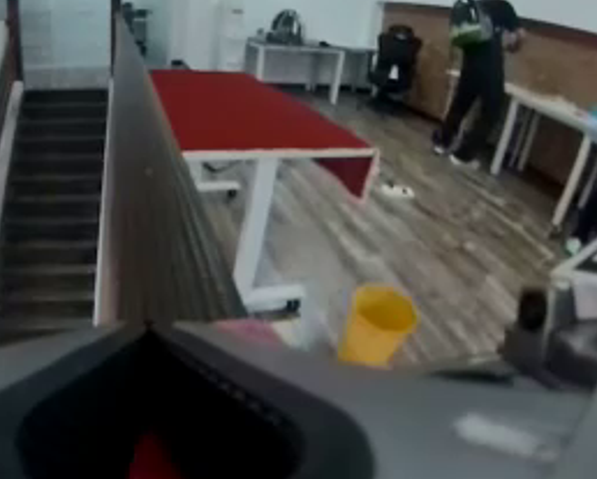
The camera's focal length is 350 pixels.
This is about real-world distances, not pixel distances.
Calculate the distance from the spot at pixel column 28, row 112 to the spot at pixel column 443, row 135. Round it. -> About 4.1m.
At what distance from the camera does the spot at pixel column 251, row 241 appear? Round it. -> The depth is 1.1m.
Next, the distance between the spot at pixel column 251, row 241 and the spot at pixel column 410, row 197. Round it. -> About 1.5m.
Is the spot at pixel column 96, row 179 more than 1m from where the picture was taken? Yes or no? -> yes
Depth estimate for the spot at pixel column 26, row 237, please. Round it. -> 2.4m, roughly.
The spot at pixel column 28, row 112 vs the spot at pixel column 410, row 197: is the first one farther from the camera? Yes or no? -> yes
